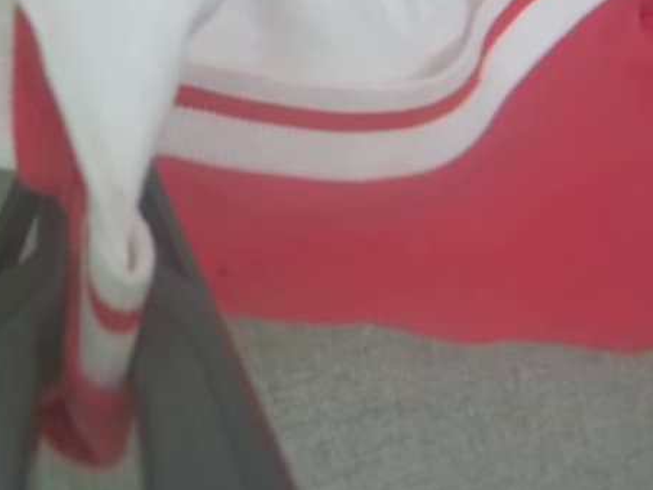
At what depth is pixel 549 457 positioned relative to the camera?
188 mm

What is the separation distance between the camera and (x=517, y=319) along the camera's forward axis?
177 millimetres

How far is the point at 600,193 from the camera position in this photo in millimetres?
181

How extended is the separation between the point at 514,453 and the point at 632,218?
5.9 cm

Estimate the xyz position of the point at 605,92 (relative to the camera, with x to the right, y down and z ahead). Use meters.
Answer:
(0.063, -0.036, 0.182)

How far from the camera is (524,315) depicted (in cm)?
17.7

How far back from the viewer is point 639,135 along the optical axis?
0.614ft

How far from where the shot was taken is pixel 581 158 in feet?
0.581

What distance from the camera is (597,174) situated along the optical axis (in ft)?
0.590

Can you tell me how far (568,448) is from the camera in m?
0.191

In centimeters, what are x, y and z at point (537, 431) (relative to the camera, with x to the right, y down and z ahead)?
(4.5, 4.0, 18.6)

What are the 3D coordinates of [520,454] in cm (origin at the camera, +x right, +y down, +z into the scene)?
(4.1, 4.5, 18.4)

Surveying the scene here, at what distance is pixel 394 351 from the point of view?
0.165 metres
